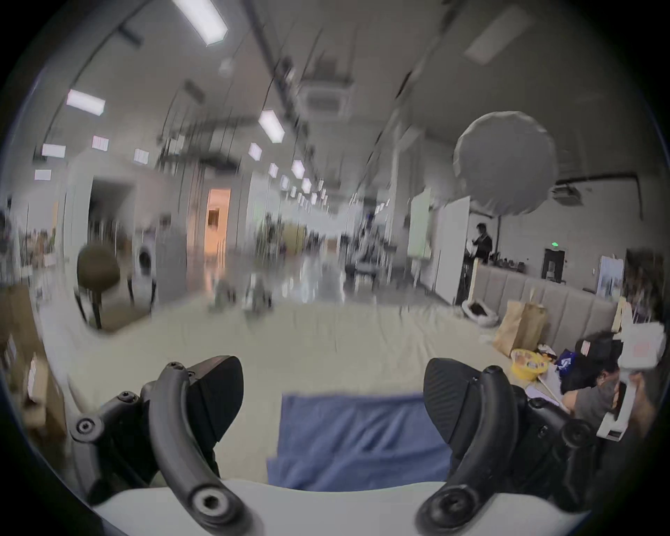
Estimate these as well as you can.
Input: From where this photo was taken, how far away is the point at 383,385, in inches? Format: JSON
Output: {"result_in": 20.8}
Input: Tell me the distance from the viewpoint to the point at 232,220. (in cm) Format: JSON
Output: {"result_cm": 635.9}
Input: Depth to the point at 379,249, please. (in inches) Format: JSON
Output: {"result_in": 175.7}
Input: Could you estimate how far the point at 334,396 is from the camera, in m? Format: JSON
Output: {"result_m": 0.469}
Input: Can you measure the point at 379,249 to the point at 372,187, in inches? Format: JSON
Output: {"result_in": 140.7}
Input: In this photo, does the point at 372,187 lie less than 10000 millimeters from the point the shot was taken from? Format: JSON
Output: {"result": true}
